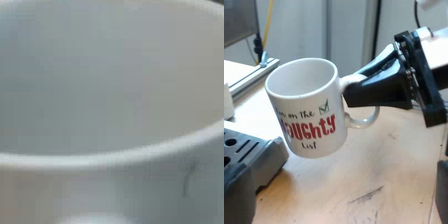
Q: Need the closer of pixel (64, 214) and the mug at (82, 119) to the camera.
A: Pixel (64, 214).
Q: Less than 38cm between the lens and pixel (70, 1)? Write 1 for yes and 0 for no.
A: 1
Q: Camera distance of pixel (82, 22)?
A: About 16.9cm.
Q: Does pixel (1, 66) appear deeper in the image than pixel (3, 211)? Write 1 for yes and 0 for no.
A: 1
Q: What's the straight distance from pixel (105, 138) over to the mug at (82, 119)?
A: About 0.8cm.
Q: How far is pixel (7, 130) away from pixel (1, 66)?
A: About 1.6cm.
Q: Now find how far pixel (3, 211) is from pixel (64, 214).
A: About 1.0cm.
